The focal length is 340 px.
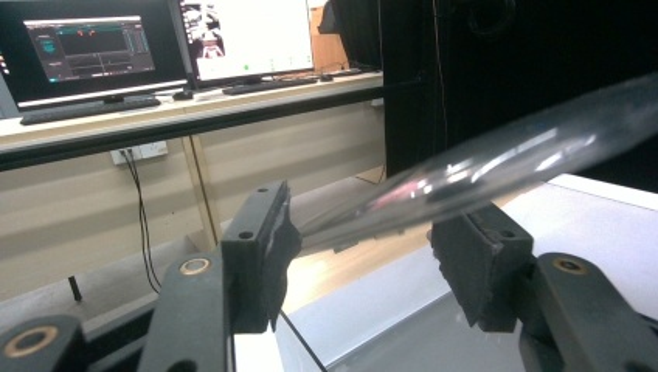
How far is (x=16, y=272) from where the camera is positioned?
105.2cm

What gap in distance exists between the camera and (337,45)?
2.057 meters

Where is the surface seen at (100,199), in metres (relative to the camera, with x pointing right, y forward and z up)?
(-0.770, 1.121, -0.043)

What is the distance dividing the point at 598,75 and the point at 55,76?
188.7cm

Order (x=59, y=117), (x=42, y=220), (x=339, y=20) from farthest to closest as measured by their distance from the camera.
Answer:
(x=339, y=20) → (x=59, y=117) → (x=42, y=220)

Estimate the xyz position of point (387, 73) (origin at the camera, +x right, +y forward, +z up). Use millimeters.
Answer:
(220, 1286, 431)

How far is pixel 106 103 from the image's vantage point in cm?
136.1

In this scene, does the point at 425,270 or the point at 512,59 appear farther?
the point at 512,59

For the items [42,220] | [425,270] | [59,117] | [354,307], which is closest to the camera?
[354,307]

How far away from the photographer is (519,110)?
1.275 meters

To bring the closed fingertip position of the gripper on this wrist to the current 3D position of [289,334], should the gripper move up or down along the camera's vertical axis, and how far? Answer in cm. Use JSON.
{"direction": "down", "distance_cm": 11.0}

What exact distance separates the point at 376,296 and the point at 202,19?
1521 mm

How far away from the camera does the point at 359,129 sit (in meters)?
1.711

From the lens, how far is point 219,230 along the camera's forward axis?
4.708ft

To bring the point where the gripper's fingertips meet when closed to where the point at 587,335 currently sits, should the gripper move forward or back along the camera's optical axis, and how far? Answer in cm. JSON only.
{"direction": "back", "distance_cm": 6.3}

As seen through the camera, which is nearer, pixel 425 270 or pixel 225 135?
pixel 425 270

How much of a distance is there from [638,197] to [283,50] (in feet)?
5.045

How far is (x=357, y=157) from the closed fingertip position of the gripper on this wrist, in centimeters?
166.3

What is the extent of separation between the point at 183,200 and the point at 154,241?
18.3 cm

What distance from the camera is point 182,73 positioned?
1.467m

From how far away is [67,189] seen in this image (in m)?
1.064

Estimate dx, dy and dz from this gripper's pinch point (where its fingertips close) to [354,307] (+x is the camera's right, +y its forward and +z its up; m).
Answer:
(0.012, 0.174, -0.096)

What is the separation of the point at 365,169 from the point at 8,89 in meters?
1.507

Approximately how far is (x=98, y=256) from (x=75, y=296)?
0.436 m

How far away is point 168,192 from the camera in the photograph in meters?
1.248

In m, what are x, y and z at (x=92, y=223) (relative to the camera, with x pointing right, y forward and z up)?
(-0.803, 1.130, -0.127)

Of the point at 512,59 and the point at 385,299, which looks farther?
the point at 512,59
